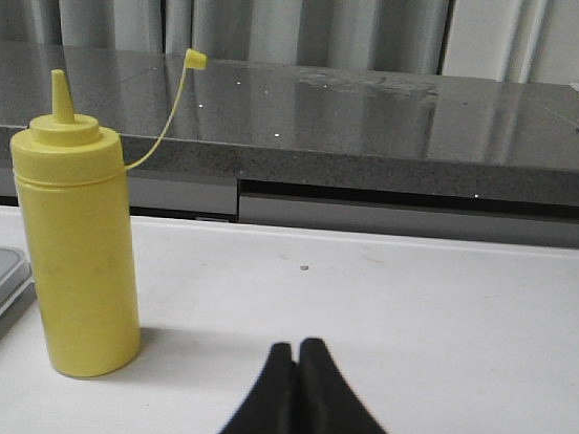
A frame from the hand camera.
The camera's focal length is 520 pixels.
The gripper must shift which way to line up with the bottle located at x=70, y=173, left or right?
Left, judging by the image.
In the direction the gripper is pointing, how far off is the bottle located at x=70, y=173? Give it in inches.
7.4 inches along the approach axis.
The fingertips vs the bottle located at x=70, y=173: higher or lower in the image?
In the image, the fingertips appear lower than the bottle located at x=70, y=173.
